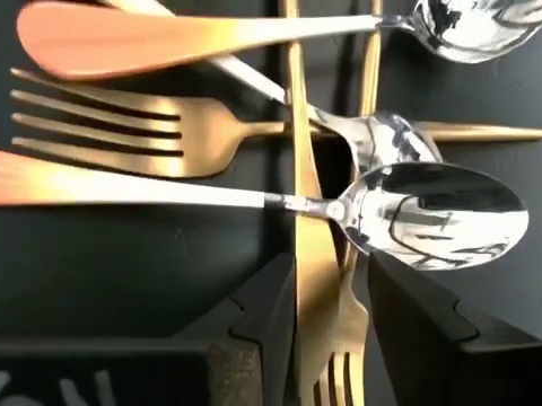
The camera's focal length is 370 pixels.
Input: The surface at (18, 367) and the surface at (414, 86): how much farther off is the second one?
Output: 12.9 cm
Input: what is distance of the surface at (204, 285) to the camera
Output: 11.9 cm
Input: For this image, determine the depth of the surface at (178, 153).
Output: 11.8 cm
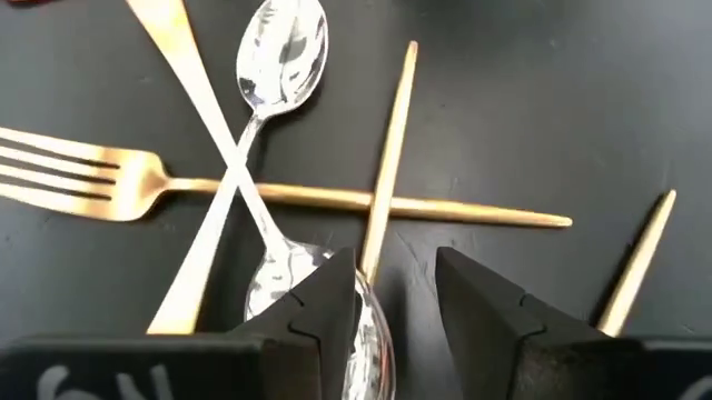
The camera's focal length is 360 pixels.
Input: what is distance of the surface at (88, 229) to the camera
Output: 13.9 cm
Input: For this image, determine the depth of the surface at (475, 329).
Output: 7.7 cm
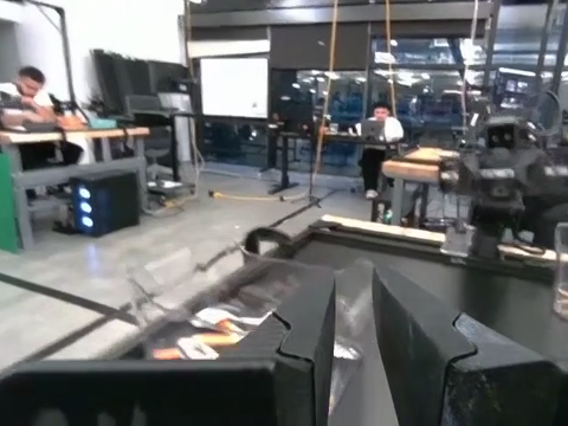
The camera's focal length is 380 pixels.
Input: what is distance of the surface at (402, 395) to the camera
Output: 7.8 cm
Input: For this image, determine the depth of the surface at (314, 141).
Output: 416.5 cm
